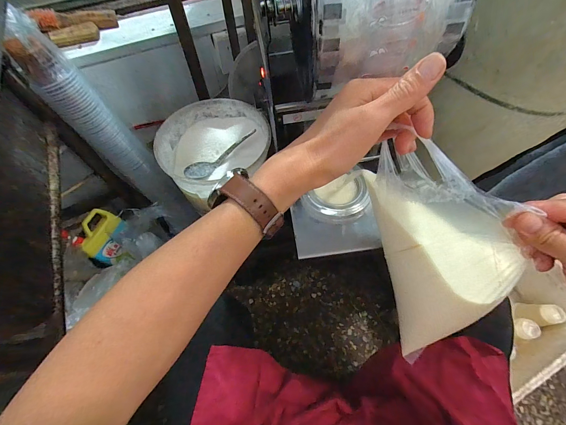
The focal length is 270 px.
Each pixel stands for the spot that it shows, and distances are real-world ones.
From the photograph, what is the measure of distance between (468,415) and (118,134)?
91.9cm

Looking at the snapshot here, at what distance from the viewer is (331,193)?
48.4cm

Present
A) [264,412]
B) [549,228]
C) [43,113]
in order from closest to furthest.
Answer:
[549,228]
[264,412]
[43,113]

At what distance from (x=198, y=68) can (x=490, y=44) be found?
0.581 m

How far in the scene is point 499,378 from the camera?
0.389 metres

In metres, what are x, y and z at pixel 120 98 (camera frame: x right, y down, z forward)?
(-0.419, -0.293, 0.697)

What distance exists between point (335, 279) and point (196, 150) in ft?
2.071

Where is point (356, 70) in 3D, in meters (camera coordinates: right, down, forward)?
(0.068, -0.132, 0.251)

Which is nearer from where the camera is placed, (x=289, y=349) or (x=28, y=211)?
(x=28, y=211)

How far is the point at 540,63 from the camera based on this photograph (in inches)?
16.62

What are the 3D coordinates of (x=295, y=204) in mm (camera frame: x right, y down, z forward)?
(23, -13, 479)

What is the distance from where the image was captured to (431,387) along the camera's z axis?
1.326 ft

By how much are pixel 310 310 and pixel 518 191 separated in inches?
27.20

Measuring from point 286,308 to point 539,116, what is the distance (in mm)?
787

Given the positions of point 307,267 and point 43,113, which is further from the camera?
point 307,267

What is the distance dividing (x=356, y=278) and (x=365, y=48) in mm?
814

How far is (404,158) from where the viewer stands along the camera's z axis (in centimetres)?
33.8

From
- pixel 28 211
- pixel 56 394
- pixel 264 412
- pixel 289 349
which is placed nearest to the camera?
pixel 56 394

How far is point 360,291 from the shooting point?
0.918 m

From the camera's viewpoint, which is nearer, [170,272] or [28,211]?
[170,272]

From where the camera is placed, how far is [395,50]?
23.0 cm

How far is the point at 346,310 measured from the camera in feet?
2.958

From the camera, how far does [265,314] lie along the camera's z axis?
89.2cm
